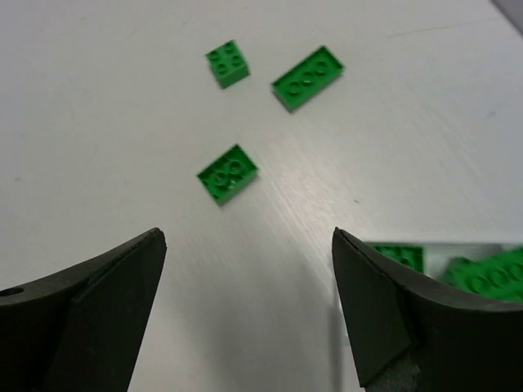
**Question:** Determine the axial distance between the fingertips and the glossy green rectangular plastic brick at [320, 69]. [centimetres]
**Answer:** Approximately 21.0 centimetres.

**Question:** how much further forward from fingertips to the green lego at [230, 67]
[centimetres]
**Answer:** 20.9 centimetres more.

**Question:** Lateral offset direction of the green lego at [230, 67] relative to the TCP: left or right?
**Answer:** Pretty sure it's left.

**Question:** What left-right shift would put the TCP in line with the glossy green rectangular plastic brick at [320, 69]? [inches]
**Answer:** Maybe 2.4 inches right.

